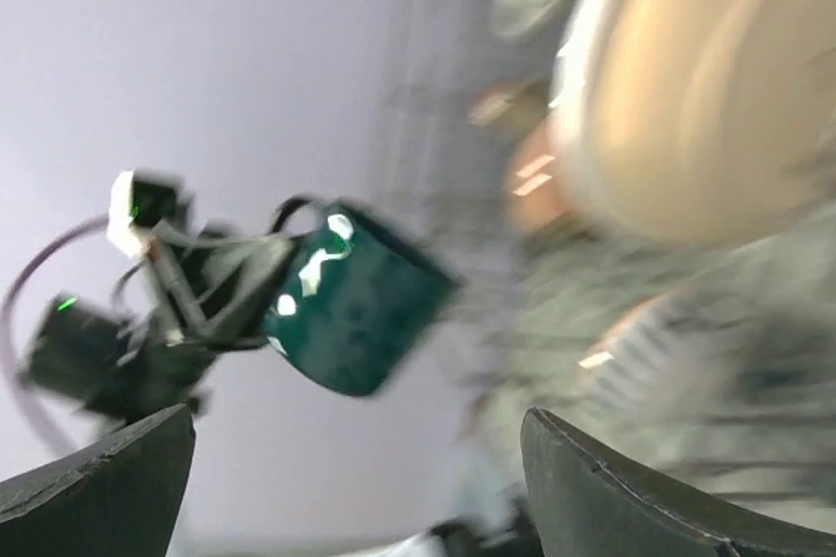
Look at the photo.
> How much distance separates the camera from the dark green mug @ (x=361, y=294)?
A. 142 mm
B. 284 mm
B
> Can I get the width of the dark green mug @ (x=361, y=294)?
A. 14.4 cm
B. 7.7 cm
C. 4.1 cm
B
